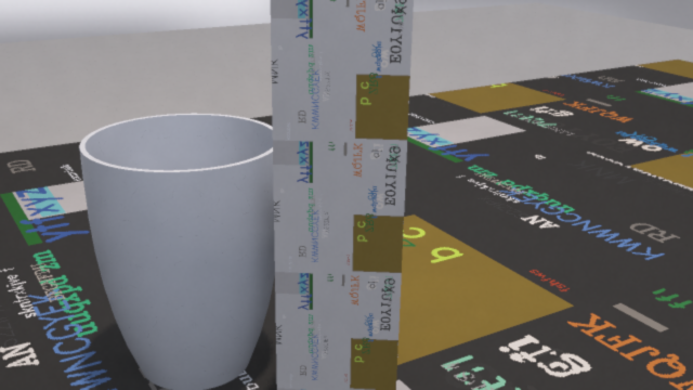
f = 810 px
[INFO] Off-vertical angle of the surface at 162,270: 4 deg
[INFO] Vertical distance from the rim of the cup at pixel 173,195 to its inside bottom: 10.5 cm
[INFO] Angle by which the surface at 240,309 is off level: 79 deg
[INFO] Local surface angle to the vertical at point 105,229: 2 deg
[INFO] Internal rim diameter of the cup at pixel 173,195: 7.9 cm
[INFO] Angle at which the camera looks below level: 21 deg
